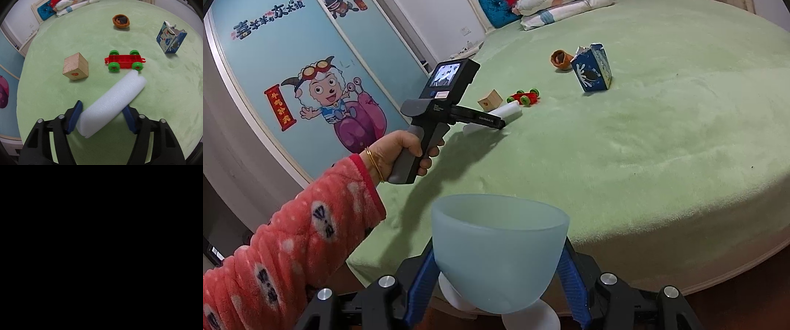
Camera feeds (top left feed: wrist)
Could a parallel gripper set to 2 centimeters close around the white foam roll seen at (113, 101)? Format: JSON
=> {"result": false}
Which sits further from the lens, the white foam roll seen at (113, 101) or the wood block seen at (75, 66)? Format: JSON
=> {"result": "wood block"}
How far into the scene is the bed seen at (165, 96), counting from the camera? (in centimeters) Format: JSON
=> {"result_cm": 10}
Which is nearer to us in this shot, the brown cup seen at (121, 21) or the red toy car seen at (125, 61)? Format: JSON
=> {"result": "red toy car"}
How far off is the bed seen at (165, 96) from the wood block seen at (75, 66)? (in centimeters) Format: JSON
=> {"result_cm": 16}
